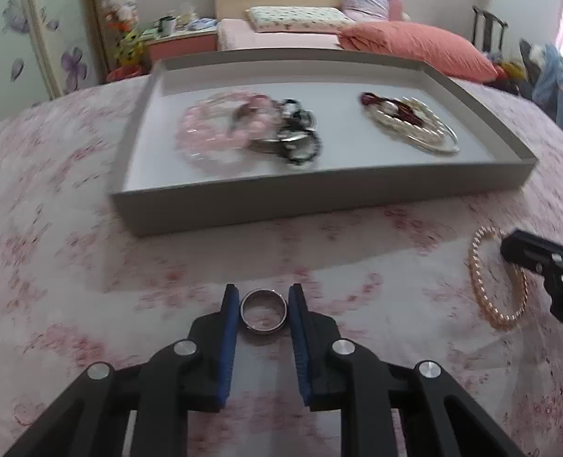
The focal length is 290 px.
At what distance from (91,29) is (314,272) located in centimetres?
225.6

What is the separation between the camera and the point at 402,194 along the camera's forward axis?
6.53 inches

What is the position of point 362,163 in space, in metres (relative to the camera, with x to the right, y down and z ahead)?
(0.058, -0.047, 0.197)

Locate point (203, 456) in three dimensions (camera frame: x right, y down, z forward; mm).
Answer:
(-29, 91, 84)

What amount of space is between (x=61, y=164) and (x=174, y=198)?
0.15 meters

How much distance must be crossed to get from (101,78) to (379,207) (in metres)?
2.28

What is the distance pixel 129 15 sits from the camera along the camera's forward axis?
131.4cm

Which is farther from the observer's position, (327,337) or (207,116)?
(207,116)

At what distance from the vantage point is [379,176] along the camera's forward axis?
0.483ft

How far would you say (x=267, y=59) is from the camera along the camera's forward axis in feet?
0.89

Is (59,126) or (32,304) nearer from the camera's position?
(32,304)

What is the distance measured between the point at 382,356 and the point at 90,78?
6.958ft

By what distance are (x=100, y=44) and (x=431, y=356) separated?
2.39m

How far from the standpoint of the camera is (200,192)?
130 mm

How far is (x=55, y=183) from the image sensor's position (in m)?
0.17

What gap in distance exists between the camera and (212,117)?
8.77 inches

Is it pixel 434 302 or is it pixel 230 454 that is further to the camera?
pixel 434 302

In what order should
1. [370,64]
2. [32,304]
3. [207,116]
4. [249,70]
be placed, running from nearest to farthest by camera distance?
[32,304]
[207,116]
[249,70]
[370,64]

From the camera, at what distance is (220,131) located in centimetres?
19.6

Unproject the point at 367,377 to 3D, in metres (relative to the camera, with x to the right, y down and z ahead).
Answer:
(0.023, 0.039, 0.065)

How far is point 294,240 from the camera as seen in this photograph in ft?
0.50

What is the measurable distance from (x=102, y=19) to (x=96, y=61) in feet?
1.08

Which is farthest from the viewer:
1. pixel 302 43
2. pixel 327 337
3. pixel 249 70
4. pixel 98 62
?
pixel 98 62
